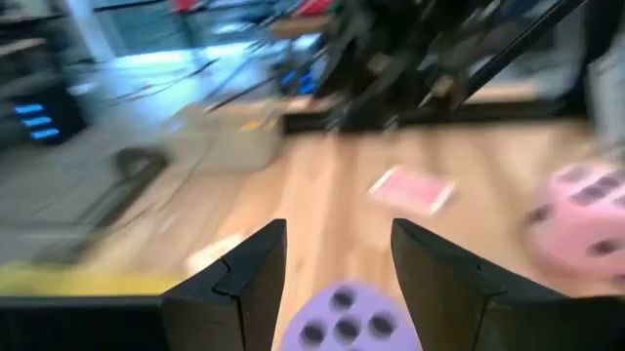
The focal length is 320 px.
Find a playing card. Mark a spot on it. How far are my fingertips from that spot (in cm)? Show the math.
Where the fingertips would meet: at (343, 233), depth ≈ 11.0 cm
Playing card: at (415, 191), depth ≈ 41.4 cm
Ahead = object depth − fingertip depth = 41.4 − 11.0 = 30.4 cm
Right of the fingertips ≈ 12.2 cm
Down from the fingertips ≈ -0.2 cm
Distance = √(ahead² + right² + down²) = √(30.4² + 12.2² + (-0.2)²) = 32.8 cm
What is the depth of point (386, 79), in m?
0.302
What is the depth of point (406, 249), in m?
0.092
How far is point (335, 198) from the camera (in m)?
0.452
